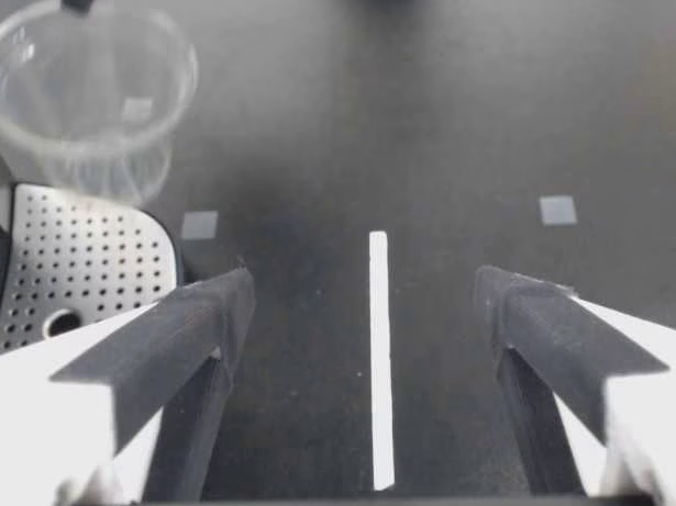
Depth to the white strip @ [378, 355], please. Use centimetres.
37.4 cm
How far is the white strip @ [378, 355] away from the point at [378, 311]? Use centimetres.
2.6 cm
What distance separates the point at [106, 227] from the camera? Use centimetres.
39.4 cm
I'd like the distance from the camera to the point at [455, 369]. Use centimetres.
36.7 cm
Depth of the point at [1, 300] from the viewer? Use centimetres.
38.0 cm
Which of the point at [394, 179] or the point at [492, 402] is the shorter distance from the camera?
the point at [492, 402]
